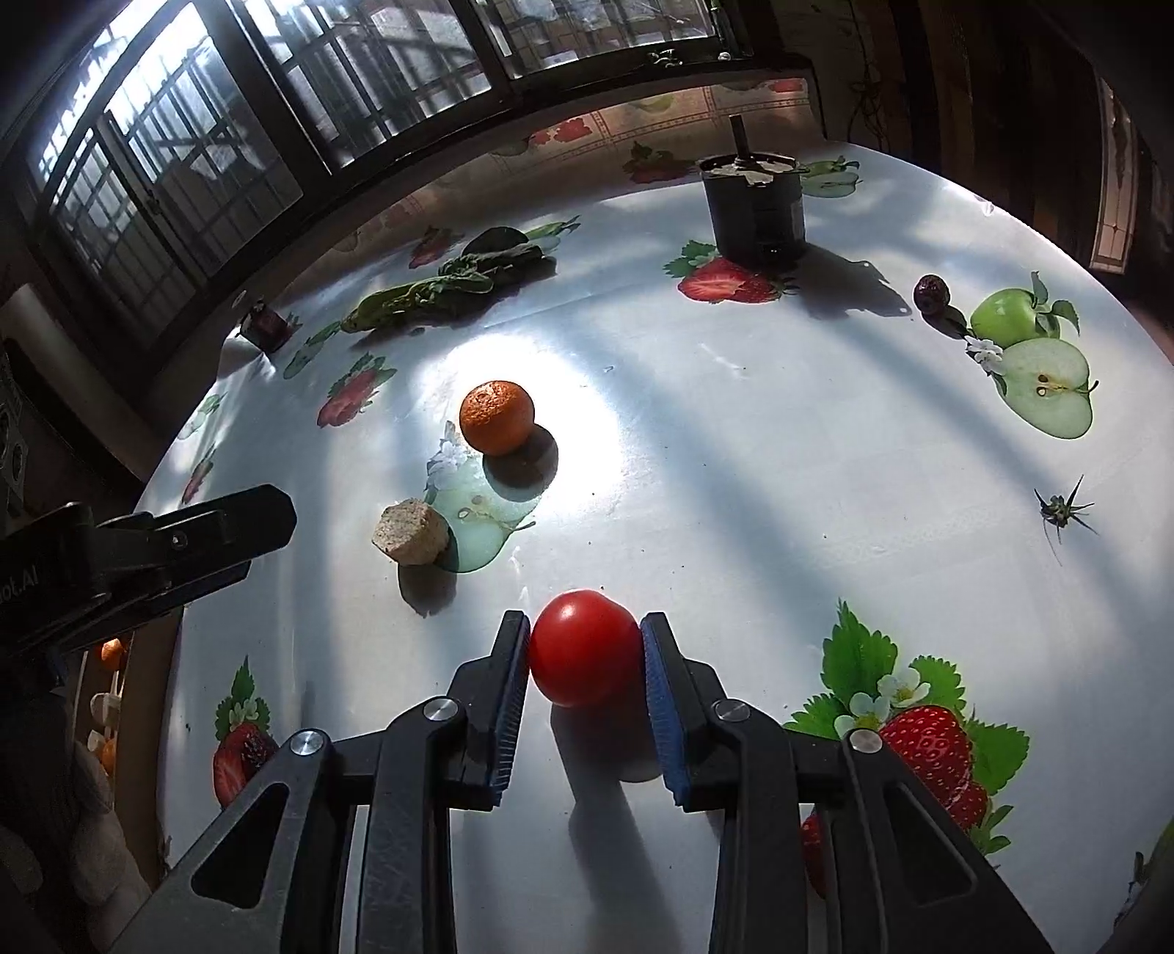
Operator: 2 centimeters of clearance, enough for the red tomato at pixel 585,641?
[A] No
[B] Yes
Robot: A
